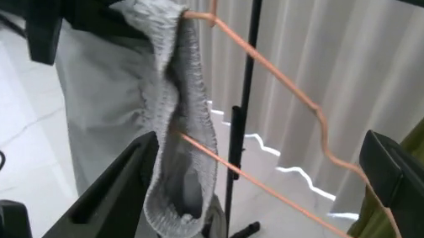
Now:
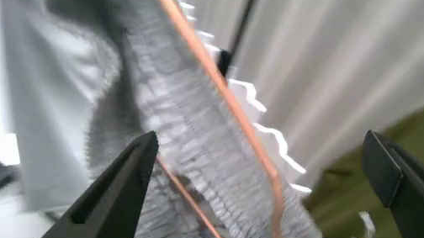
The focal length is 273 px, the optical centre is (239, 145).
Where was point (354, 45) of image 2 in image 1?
[343, 72]
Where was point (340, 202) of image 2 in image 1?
[379, 204]
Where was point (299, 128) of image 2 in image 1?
[317, 158]
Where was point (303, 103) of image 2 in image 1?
[314, 135]
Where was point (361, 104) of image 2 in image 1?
[367, 120]
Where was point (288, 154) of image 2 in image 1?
[315, 186]
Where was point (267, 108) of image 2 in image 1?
[283, 149]
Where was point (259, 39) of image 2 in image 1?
[257, 92]
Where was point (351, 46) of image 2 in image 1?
[340, 74]
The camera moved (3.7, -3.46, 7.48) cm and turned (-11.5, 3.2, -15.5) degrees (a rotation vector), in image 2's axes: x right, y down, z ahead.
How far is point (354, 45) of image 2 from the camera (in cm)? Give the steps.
Same point in image 1: (343, 72)
Lens distortion: small
With the camera's turn undone = (343, 72) rotated by (11.5, -3.2, 15.5) degrees = (356, 43)
Disparity in x = 356 - 354 = 2 px, too small to triangulate
Estimated depth ~ 106.9 cm
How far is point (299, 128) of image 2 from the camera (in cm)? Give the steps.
Same point in image 1: (317, 158)
Lens distortion: small
With the camera's turn undone = (317, 158) rotated by (11.5, -3.2, 15.5) degrees = (302, 122)
Disparity in y = 122 - 128 = -6 px, too small to triangulate
Estimated depth ~ 144.1 cm
